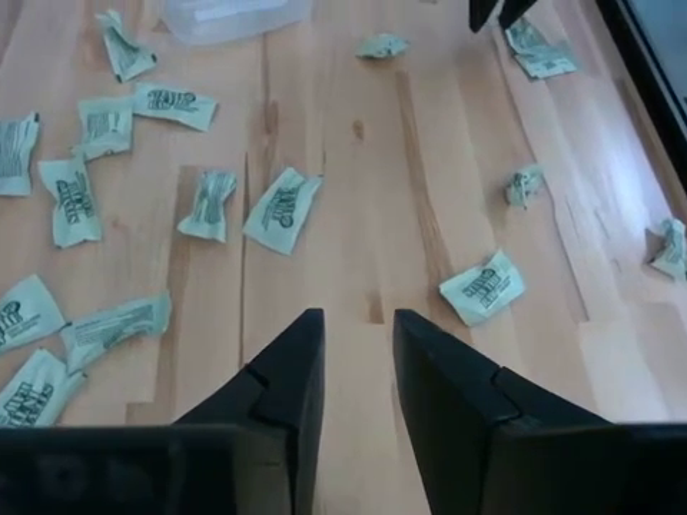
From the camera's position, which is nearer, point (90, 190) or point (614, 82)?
point (90, 190)

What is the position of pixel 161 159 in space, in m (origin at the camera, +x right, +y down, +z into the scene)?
(-0.123, -0.066, 0.308)

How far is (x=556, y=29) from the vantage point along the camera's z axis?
463 mm

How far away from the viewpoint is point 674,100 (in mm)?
422

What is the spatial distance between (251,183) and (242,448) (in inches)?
11.41

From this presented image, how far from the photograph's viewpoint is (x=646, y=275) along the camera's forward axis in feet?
1.133

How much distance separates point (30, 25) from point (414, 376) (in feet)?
1.323

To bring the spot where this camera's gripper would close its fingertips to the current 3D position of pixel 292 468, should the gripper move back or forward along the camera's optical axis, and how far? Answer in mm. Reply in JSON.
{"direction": "back", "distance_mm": 47}

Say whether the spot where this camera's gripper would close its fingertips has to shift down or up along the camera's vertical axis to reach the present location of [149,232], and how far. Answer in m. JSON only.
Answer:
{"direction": "up", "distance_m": 0.033}

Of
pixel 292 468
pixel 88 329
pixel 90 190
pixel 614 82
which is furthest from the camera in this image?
pixel 614 82

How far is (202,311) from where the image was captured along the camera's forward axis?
0.268m

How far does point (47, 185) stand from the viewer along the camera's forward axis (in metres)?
0.279

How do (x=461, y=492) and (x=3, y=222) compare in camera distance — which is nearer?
(x=461, y=492)

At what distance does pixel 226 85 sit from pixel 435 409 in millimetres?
328

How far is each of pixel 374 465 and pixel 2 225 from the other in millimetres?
256

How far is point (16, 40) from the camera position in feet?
1.078

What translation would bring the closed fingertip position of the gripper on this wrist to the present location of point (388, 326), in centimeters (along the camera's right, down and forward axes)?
(2.1, 2.5, 17.8)

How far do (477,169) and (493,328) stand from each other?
0.416 feet

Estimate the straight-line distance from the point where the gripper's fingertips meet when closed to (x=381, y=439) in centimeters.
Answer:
16.9

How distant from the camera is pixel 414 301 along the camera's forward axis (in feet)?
0.981

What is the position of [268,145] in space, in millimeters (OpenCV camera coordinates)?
(-54, -80, 331)

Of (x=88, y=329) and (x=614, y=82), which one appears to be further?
(x=614, y=82)

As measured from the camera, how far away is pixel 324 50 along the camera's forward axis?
1.264 ft

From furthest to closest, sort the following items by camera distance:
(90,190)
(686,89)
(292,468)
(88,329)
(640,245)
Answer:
(686,89) → (640,245) → (90,190) → (88,329) → (292,468)

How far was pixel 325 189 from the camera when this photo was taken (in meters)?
0.324

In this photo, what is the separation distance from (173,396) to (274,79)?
0.246 metres

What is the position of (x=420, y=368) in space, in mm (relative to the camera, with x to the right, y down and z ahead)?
(14, 20, 86)
